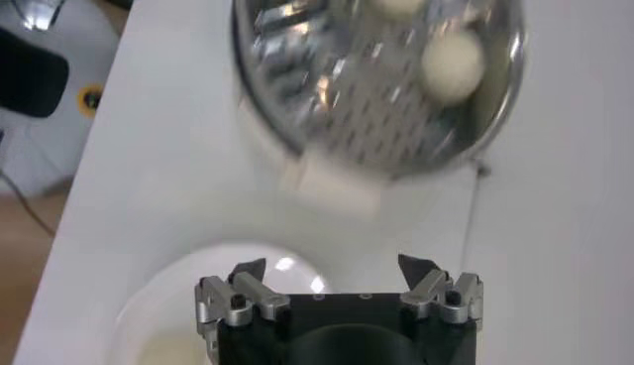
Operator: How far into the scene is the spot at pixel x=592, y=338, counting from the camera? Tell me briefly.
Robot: Its depth is about 56.6 cm.
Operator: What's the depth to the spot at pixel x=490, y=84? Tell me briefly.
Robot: Roughly 36.1 cm from the viewpoint.
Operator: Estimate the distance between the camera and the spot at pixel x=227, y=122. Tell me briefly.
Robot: That's 45.7 cm.
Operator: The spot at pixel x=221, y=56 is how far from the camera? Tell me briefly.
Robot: Maybe 45.9 cm.
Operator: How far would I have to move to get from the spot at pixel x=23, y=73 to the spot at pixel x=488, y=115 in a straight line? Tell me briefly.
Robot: My estimate is 101.8 cm.
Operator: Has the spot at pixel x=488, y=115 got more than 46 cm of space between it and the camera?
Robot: no
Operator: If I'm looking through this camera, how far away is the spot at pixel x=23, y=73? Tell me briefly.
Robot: Maybe 78.3 cm.
